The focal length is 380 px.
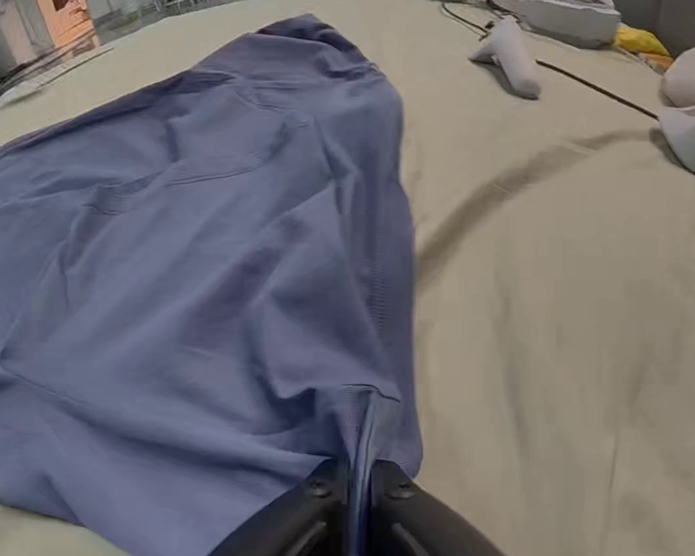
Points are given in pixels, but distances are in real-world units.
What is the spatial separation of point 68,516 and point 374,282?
6.68 inches

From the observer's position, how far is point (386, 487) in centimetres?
8.5

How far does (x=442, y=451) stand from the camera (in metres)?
0.12

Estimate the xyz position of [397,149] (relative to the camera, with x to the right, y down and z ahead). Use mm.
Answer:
(31, -81, 225)

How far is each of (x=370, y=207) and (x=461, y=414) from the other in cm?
10.7

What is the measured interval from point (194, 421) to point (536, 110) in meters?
0.33

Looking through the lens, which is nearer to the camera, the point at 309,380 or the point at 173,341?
the point at 309,380

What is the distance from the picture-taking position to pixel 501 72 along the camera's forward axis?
0.33m

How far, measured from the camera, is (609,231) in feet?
0.61

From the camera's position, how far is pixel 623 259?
6.77 inches

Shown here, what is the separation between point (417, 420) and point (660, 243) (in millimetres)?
188

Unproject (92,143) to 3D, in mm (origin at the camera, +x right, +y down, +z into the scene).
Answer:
(-263, -141, 318)

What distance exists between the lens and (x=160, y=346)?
0.471ft

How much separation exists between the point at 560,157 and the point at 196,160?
259 millimetres

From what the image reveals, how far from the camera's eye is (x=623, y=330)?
0.15m

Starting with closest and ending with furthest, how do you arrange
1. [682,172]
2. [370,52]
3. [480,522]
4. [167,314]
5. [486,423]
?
1. [480,522]
2. [486,423]
3. [167,314]
4. [682,172]
5. [370,52]

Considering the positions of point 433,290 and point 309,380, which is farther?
point 433,290

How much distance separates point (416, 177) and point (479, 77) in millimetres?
186

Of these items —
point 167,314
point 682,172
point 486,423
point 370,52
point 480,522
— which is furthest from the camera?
point 370,52

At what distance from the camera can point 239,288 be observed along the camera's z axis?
0.16 m

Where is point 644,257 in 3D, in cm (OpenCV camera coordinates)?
(16.9, -1.4, 17.1)

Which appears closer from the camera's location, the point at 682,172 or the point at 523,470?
the point at 523,470

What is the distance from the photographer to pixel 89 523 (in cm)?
10.5
